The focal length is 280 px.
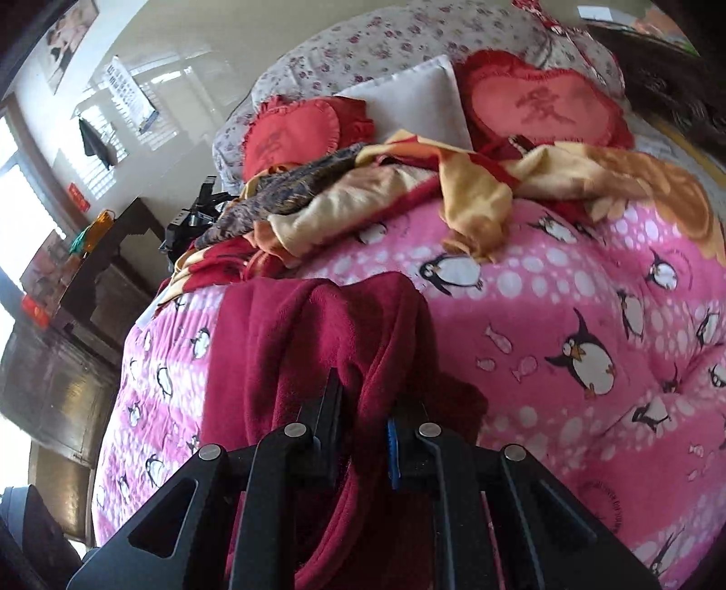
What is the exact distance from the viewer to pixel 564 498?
1.68 inches

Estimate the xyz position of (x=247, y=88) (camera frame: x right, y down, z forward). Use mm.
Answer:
(-478, -890, 819)

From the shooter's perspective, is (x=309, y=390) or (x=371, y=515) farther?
(x=309, y=390)

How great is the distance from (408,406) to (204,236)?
454 mm

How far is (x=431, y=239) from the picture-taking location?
0.799ft

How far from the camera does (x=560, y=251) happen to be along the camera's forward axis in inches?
7.24

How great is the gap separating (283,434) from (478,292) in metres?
0.162

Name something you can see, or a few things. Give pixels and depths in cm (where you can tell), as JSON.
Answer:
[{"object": "dark wooden table", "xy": [114, 254]}, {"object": "garment", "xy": [291, 345], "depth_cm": 13.4}, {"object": "white pillow", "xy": [418, 109], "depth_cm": 47.4}, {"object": "bedspread", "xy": [567, 318], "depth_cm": 15.3}]

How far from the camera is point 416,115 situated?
18.80 inches

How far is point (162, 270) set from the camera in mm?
1780

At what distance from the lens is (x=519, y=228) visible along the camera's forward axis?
0.221m

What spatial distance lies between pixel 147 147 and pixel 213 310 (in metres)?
1.470

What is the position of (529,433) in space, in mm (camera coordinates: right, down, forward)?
(103, 80, 140)

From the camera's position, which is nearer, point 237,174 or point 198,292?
point 198,292

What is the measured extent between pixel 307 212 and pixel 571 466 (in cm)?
32.3

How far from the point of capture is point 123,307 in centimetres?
171.2

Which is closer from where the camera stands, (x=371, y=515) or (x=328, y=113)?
(x=371, y=515)

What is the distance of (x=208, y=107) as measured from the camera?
0.872 m
